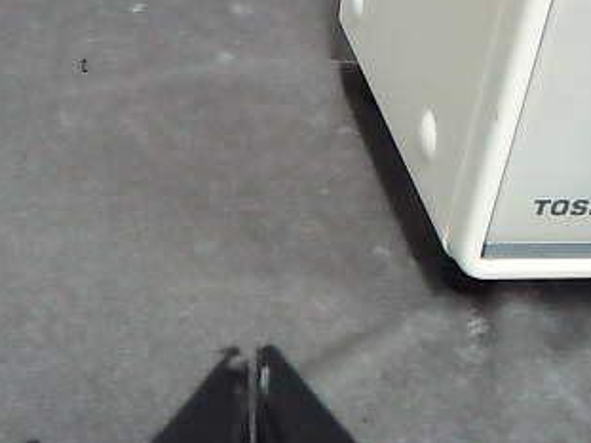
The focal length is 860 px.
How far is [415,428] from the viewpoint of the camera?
27.2cm

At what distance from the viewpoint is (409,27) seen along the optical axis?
32.9cm

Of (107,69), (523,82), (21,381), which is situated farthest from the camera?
(107,69)

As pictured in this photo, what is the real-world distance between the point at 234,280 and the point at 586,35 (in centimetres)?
14.8

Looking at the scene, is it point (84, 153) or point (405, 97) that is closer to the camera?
point (405, 97)

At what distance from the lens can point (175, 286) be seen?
31.2 centimetres

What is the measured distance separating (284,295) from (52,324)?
0.269ft

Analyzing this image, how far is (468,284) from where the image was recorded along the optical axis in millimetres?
329

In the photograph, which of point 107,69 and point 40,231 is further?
point 107,69

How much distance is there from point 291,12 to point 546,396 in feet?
1.010

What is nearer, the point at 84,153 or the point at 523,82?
the point at 523,82

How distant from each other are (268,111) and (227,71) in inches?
1.79

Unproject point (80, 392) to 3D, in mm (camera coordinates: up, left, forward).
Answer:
(-53, 67, 269)

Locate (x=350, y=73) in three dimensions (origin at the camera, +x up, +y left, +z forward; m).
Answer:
(0.080, -0.030, 0.463)

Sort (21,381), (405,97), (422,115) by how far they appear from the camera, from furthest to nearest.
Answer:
(405,97) > (422,115) > (21,381)

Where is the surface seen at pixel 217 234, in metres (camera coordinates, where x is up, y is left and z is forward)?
(-0.005, 0.031, 0.340)

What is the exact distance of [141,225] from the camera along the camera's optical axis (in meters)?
0.339

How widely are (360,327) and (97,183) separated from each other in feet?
0.425

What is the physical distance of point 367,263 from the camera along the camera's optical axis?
1.098 ft

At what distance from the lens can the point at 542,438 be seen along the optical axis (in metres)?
0.275

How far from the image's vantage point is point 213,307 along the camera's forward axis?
1.004 ft

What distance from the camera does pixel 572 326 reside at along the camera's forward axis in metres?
0.318
